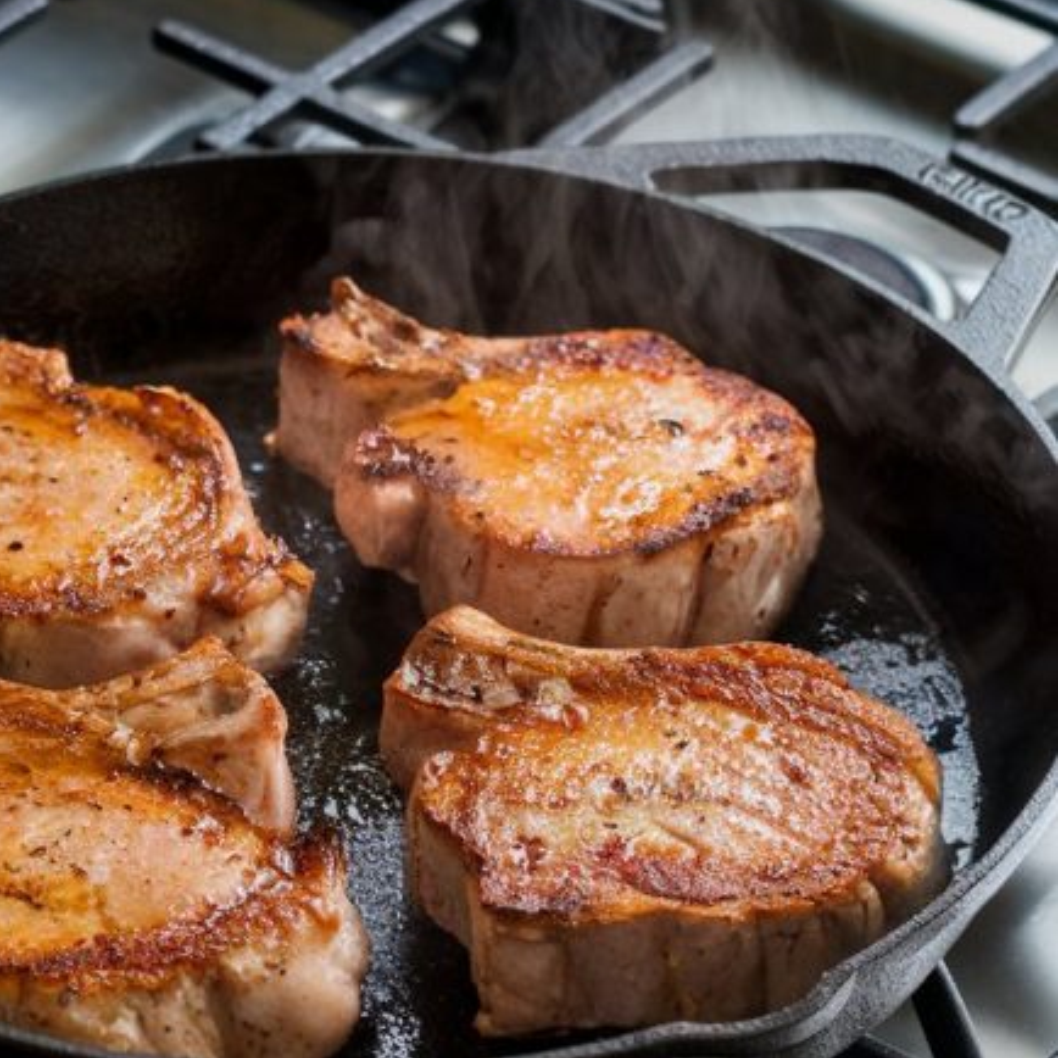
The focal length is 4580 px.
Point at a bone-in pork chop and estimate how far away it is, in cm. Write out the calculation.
Position in the image: (652, 820)
Opposite edges: (393, 771), (942, 856)
Size in the image = √((942 - 393)² + (856 - 771)²) = 556 px
Physical size ≈ 11.7 cm
Depth = focal length × physical size / size in the image = 4580 × 11.7 / 556 = 96.4 cm
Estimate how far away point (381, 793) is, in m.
1.013
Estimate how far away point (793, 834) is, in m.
0.955
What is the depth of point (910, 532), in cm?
108.8
